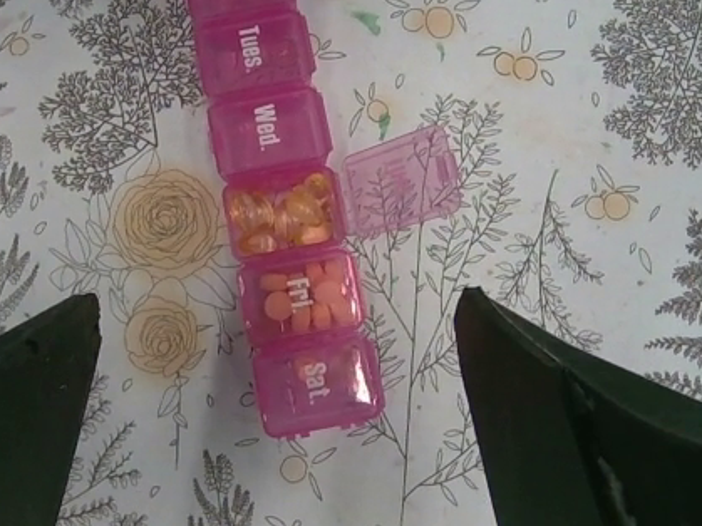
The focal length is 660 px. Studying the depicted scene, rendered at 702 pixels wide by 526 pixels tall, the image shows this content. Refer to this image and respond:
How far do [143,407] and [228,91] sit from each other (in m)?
0.114

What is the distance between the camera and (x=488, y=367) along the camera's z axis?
133 mm

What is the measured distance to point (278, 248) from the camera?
8.63 inches

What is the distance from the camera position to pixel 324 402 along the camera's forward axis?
8.28 inches

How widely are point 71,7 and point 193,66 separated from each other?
0.177 feet

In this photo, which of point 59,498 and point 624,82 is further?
point 624,82

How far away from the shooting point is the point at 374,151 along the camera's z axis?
242 millimetres

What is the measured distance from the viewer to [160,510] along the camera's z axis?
22.5 centimetres

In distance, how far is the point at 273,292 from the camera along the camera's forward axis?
21.4 cm

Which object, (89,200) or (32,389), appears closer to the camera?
(32,389)

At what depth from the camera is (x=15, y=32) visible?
0.236 m

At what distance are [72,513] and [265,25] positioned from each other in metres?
0.181

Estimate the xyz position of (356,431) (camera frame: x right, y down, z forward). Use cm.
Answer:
(0.1, 5.8, 23.3)

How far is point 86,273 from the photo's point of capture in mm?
230

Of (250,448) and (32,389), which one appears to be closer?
(32,389)

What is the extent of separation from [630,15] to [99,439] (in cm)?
25.2

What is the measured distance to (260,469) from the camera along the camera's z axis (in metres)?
0.229

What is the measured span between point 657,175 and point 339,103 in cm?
12.0

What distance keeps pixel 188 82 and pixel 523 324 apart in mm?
167

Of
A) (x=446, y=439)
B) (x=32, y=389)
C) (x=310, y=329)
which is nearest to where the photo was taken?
(x=32, y=389)

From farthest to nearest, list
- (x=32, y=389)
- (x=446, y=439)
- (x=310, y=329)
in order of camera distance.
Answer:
1. (x=446, y=439)
2. (x=310, y=329)
3. (x=32, y=389)

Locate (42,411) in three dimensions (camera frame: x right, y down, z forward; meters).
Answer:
(-0.054, 0.026, 0.112)

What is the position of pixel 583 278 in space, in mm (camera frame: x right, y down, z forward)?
(83, 5, 245)
